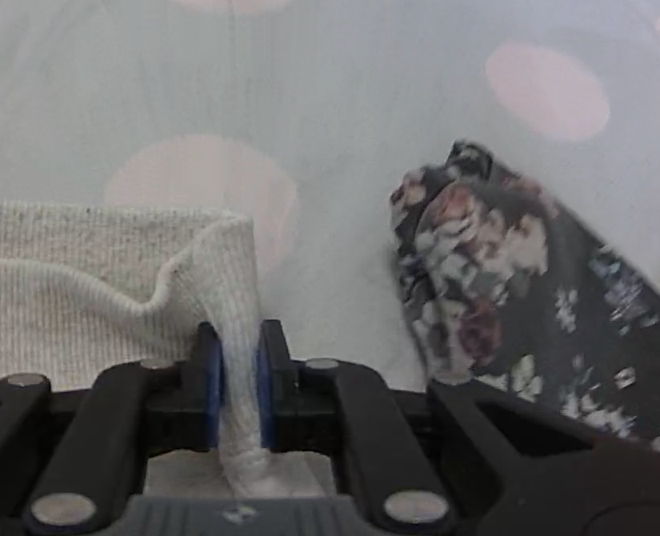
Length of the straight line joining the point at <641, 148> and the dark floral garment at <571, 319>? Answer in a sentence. That's roughly 5.3 inches.
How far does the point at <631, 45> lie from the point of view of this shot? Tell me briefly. Depth: 13.2 inches.
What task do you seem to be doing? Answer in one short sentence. I seem to be picking up or handling a piece of fabric.
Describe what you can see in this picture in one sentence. A black gripper is pinching a pale ribbed cloth, with a dark floral cloth to the right, on a light grey surface with pale pink spots.
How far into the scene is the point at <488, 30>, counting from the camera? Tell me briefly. Roughly 12.1 inches.
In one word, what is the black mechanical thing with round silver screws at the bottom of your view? Gripper
